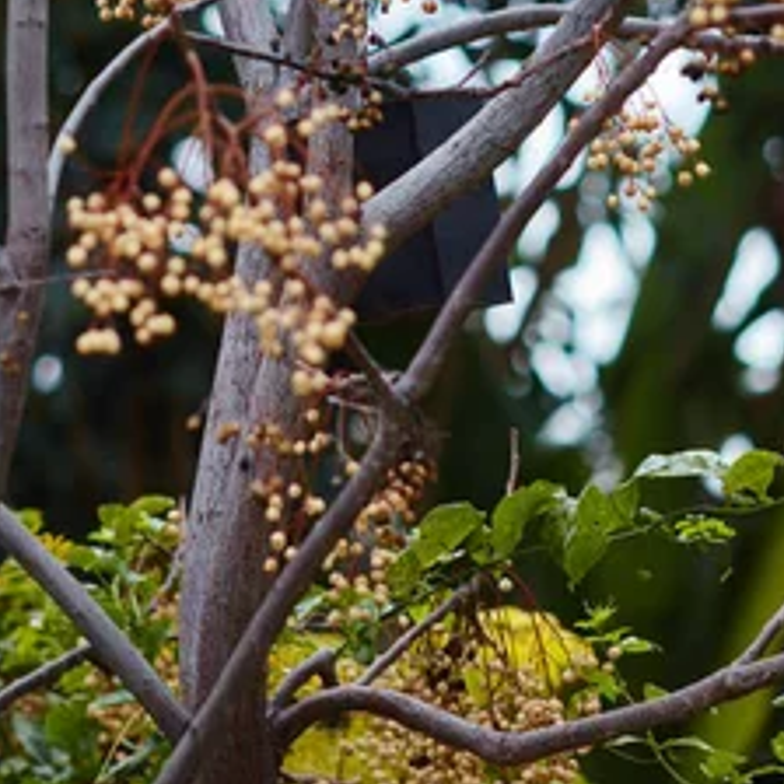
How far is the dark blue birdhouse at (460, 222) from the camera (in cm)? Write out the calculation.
Opposite edges: (432, 92), (432, 313)
True span ~ 24.9 cm
Span in pixels = 313 - 92 = 221 px
Focal length ~ 5640 px
Depth = focal length * true span / span in pixels = 5640 * 24.9 / 221 = 635.5 cm
